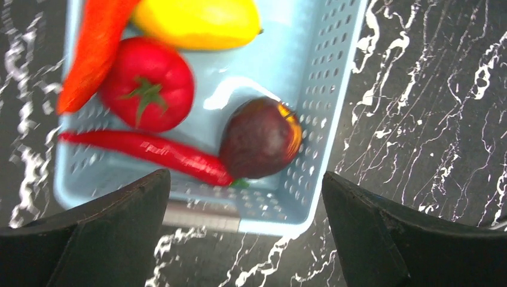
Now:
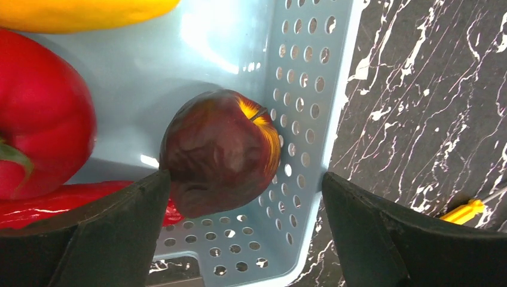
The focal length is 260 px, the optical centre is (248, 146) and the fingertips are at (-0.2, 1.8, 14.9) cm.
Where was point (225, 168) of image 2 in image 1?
[264, 142]
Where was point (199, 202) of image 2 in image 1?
[244, 163]
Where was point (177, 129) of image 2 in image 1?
[237, 115]
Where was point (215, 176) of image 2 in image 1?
[257, 146]
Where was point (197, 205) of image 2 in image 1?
[242, 165]
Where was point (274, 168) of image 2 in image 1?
[295, 149]
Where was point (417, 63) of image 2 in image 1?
[410, 99]
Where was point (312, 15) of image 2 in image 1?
[330, 52]
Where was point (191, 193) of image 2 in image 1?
[239, 156]
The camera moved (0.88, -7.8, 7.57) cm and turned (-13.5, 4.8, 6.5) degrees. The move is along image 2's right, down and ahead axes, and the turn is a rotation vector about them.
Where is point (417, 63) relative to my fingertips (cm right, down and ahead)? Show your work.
In image 1: (410, 99)
Lens distortion: small
Corrected for the turn = (410, 99) rotated by (13.5, -4.8, -6.5) degrees = (383, 18)
Shift in y = 18 - 63 = -45 px
Pixels from centre = 18 - 146 = -128 px
Depth = (focal length * move down - pixels from centre * move ahead) / shift = (260 * (-7.8) - (-128) * 7.57) / (-45) = (-2028 - (-968.96)) / (-45) = -1059.04 / (-45) = 23.5 cm
Right of the camera ≈ 15.4 cm
Down from the camera ≈ -7.6 cm
Offset = (right, down, depth) - fingertips = (15.4, -7.6, 23.5) - (-0.2, 1.8, 14.9) = (15.6, -9.4, 8.6) cm
Would the fingertips close on that exact spot? no
